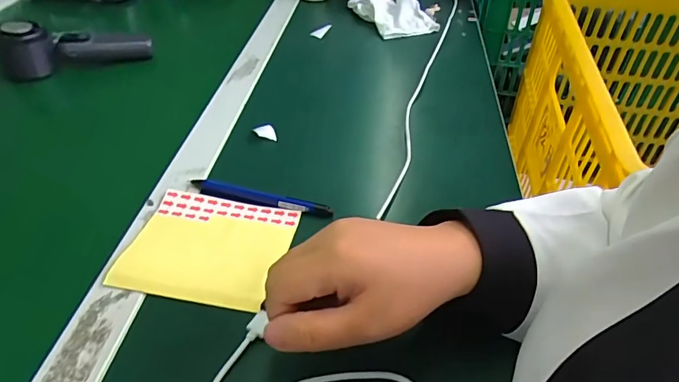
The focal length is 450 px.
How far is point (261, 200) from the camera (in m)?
0.393
